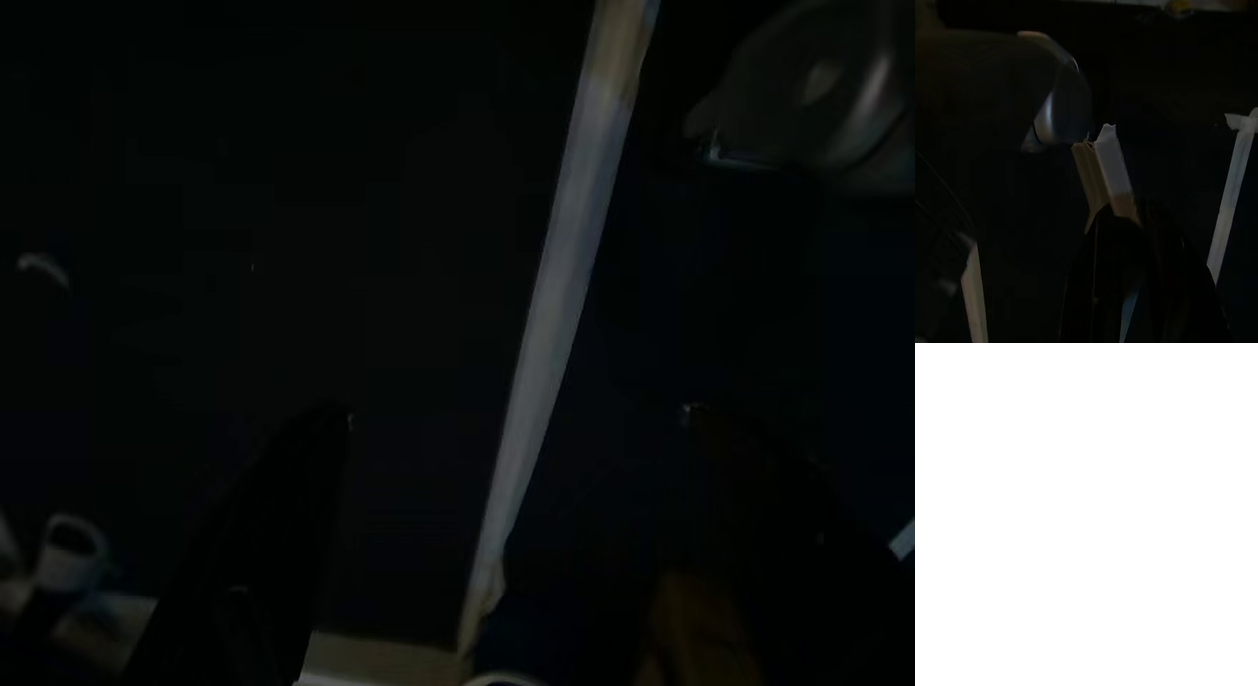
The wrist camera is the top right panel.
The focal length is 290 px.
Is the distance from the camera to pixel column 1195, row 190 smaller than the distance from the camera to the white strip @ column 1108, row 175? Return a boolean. False
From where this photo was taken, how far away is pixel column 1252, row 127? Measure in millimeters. 543
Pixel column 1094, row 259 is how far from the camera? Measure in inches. 3.0
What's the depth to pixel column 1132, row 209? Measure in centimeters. 9.2
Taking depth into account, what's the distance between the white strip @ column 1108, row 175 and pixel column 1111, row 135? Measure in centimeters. 1.4
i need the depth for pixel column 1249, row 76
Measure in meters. 0.523
